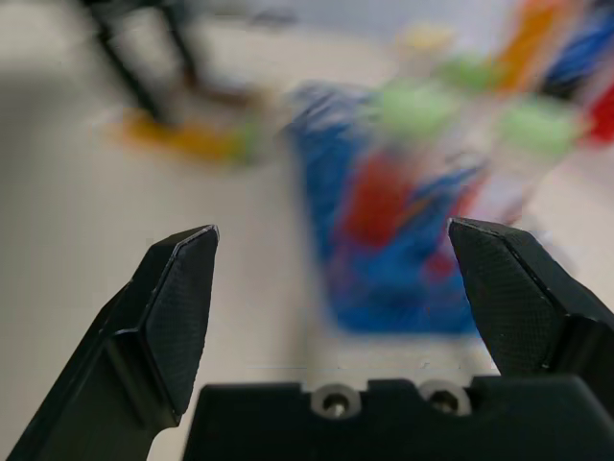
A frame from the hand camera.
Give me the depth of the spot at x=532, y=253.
7.3 cm
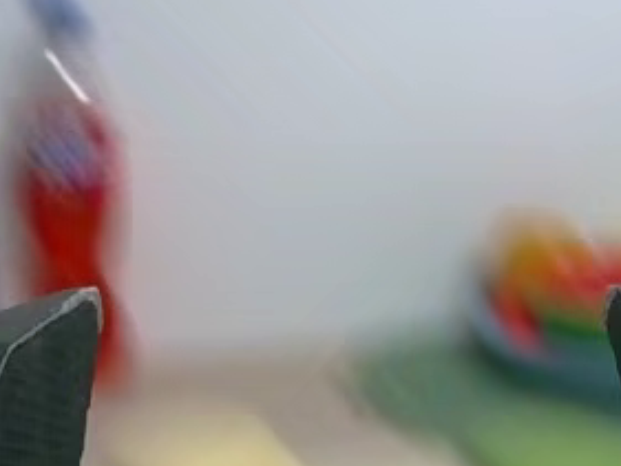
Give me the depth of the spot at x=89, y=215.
55.4 cm
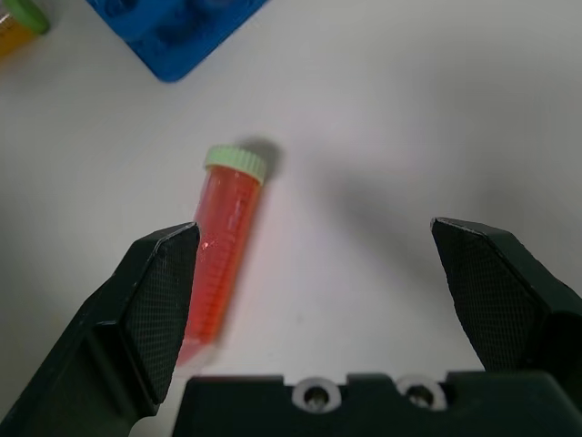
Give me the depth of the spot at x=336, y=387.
5.4 cm
